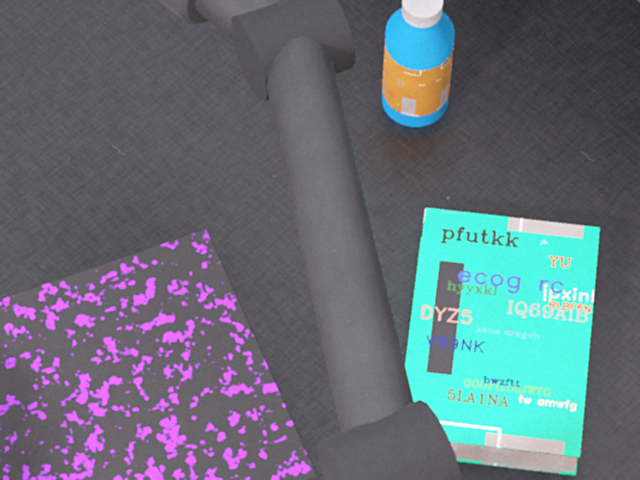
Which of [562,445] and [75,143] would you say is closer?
[562,445]

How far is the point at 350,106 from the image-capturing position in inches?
83.69

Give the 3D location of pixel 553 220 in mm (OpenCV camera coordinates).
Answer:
(177, -15, 2076)

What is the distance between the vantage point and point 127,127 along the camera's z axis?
2.113 meters

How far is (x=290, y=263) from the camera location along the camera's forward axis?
6.738 ft

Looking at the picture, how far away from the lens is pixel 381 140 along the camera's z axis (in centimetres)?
211.0

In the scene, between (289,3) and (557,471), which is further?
(557,471)

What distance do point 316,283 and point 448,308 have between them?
1.143ft

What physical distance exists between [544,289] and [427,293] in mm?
86

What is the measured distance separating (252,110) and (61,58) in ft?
0.517

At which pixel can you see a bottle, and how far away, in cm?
(417, 63), 204.2 cm

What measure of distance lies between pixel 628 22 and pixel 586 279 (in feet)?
0.849

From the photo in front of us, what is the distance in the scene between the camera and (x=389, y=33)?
2045 mm

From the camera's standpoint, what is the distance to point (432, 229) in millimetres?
2034

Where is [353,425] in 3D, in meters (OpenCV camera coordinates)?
(0.019, 0.108, 1.589)

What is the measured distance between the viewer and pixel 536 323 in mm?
1995

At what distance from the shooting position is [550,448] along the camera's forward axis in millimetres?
1944

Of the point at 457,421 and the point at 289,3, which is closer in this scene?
the point at 289,3
